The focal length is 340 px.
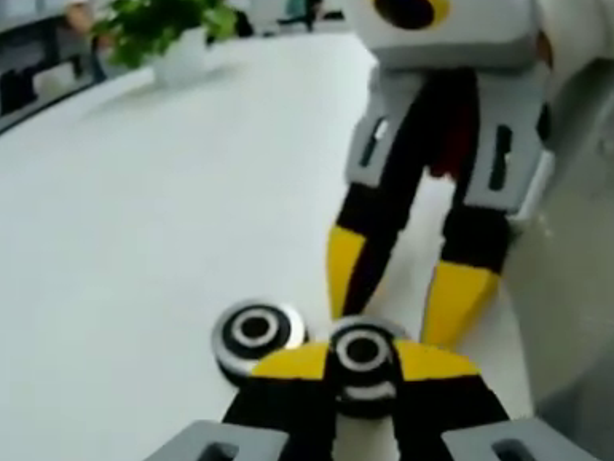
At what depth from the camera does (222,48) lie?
52.38 inches

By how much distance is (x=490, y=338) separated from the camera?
144mm

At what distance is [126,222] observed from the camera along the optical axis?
259mm

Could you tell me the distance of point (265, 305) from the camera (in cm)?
15.8

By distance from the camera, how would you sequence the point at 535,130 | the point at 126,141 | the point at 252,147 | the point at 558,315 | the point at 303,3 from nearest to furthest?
the point at 535,130 → the point at 558,315 → the point at 252,147 → the point at 126,141 → the point at 303,3

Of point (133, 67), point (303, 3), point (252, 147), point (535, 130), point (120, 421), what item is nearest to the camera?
point (535, 130)

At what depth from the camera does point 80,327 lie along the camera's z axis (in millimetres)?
170

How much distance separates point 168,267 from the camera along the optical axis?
0.697ft

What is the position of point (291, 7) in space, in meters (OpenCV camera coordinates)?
(-0.138, -1.337, 1.734)

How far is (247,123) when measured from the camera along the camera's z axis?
42.9cm

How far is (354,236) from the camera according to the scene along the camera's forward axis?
15.1 centimetres

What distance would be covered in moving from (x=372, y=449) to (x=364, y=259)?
8.3cm

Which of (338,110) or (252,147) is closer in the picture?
(252,147)

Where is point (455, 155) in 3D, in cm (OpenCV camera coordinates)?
(7.4, -3.6, 15.4)

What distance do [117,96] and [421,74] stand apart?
2.835 ft

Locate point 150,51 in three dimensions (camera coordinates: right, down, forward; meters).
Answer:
(-0.374, -0.388, 0.640)

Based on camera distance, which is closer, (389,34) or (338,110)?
(389,34)

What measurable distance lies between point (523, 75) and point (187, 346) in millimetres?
200

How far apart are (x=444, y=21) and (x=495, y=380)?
151 mm

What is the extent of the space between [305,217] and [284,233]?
0.022 metres

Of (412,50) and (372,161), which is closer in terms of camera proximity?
(412,50)

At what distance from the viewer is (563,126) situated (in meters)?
0.182

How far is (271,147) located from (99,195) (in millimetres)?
194
